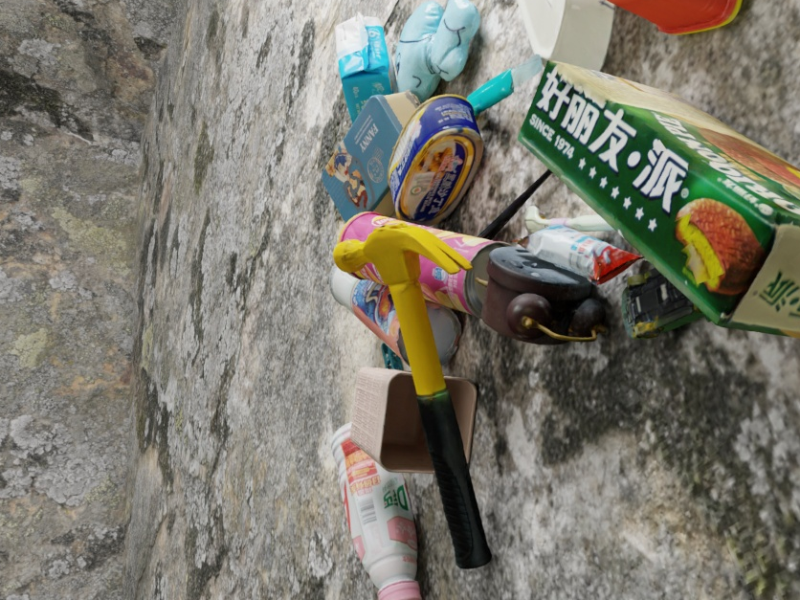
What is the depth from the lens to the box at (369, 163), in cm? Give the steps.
Edges: (374, 95), (345, 221)
Physical size across the line of sight ≈ 14.6 cm
Size in the image = √((374 - 345)² + (221 - 95)²) = 129 px
Focal length ≈ 880 px
Depth = focal length × physical size / size in the image = 880 × 14.6 / 129 = 99.6 cm
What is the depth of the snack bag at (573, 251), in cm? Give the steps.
Edges: (530, 233), (622, 271)
Physical size across the line of sight ≈ 7.4 cm
Size in the image = √((622 - 530)² + (271 - 233)²) = 100 px
Depth = focal length × physical size / size in the image = 880 × 7.4 / 100 = 65.1 cm
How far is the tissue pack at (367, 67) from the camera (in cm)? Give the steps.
Edges: (339, 23), (356, 119)
Physical size across the line of sight ≈ 11.5 cm
Size in the image = √((356 - 339)² + (119 - 23)²) = 97 px
Depth = focal length × physical size / size in the image = 880 × 11.5 / 97 = 104.3 cm
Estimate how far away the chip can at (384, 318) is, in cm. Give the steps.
Edges: (329, 284), (461, 333)
Physical size across the line of sight ≈ 15.0 cm
Size in the image = √((461 - 329)² + (333 - 284)²) = 141 px
Depth = focal length × physical size / size in the image = 880 × 15.0 / 141 = 93.6 cm
